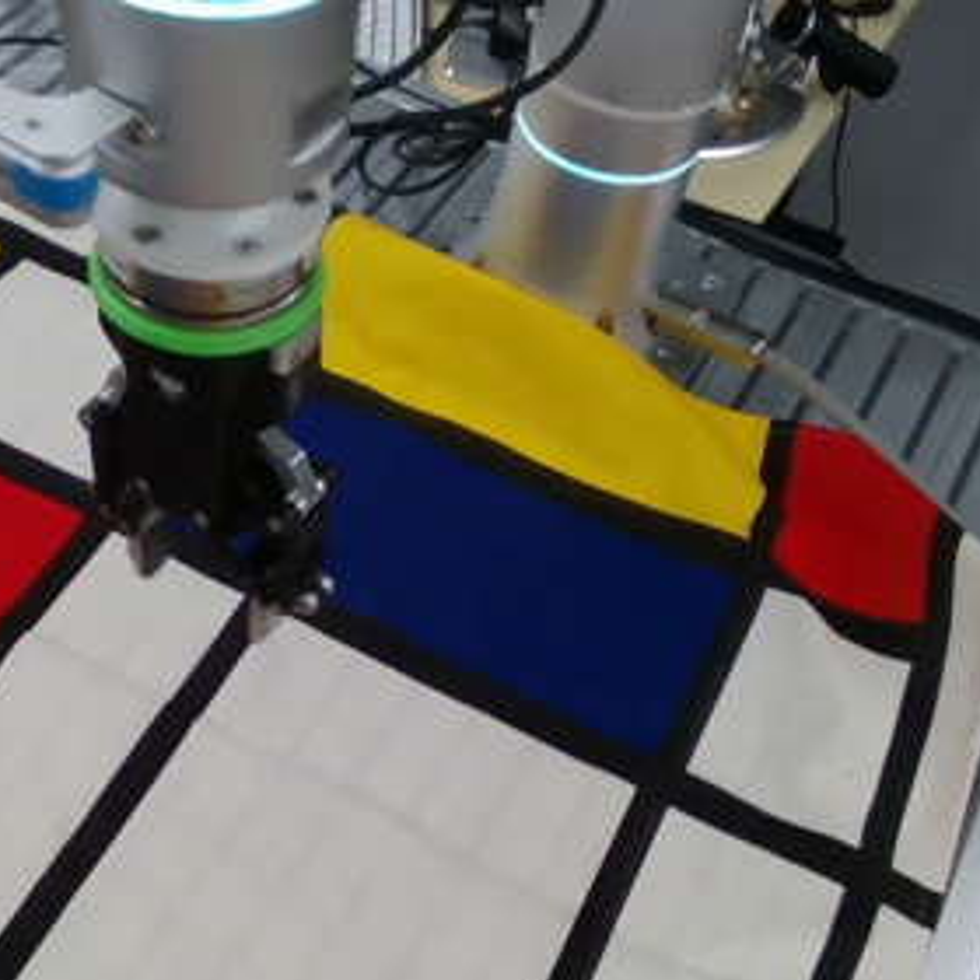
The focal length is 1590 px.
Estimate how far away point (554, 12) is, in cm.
97.7
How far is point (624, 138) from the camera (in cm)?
99.1
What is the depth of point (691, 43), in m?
0.941
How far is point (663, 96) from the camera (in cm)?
96.7
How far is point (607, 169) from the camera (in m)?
1.011
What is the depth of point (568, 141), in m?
1.008
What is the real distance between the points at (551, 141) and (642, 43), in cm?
9.4
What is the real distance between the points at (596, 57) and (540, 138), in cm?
7.5
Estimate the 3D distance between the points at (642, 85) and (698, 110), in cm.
4.9
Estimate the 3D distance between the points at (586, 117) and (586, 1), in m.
0.069
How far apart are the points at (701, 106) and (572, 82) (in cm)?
8.3
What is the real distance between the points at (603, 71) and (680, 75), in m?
0.046
